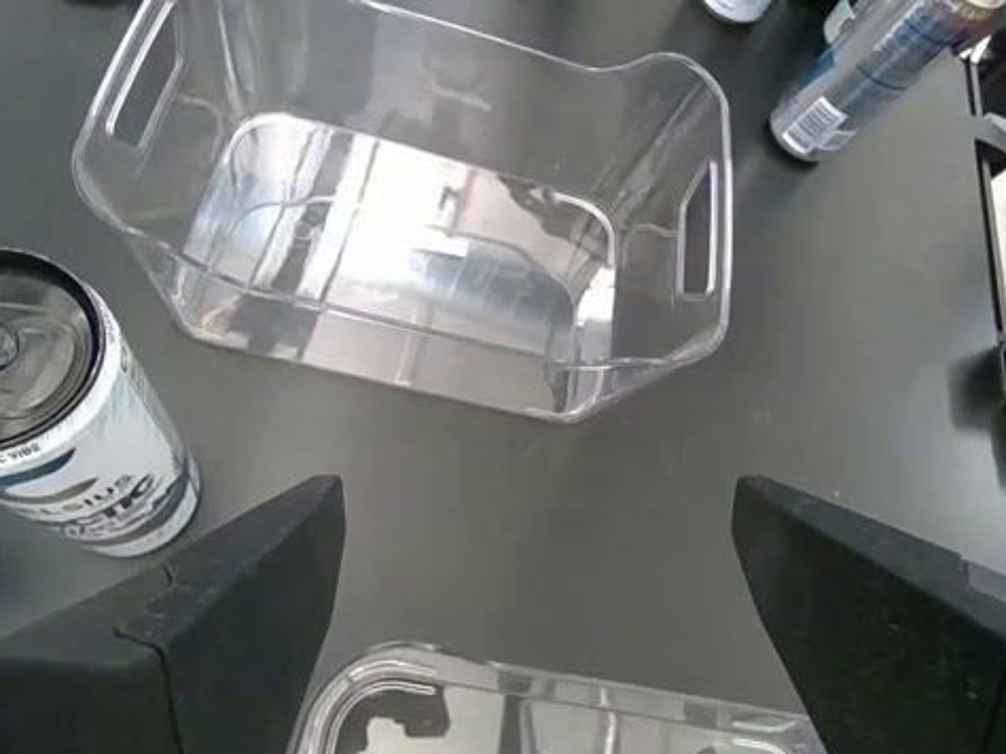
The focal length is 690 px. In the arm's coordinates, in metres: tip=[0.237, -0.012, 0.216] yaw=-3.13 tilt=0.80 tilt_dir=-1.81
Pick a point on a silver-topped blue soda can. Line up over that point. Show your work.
Silver-topped blue soda can: pixel (903, 32)
Where the gripper would land: (392, 627)
Error right in the picture ≈ 0.248 m
Error up in the picture ≈ 0.299 m
Picture right, in the arm's axes = (cos(yaw), sin(yaw)) = (cos(-3.13), sin(-3.13)) = (-1.000, -0.012)
Picture up, in the arm's axes = (-sin(yaw), cos(yaw)) = (0.012, -1.000)
Move = error right × picture right + error up × picture up = 0.248 × (-1.000, -0.012) + 0.299 × (0.012, -1.000) = (-0.244, -0.302) m
Target = tip + move = (0.237, -0.012) + (-0.244, -0.302) = (-0.007, -0.314) m
Distance to move = √((-0.244)² + (-0.302)²) = 0.388 m
Already lined up (within 0.02 m)? 0.388 ≥ 0.02, so no
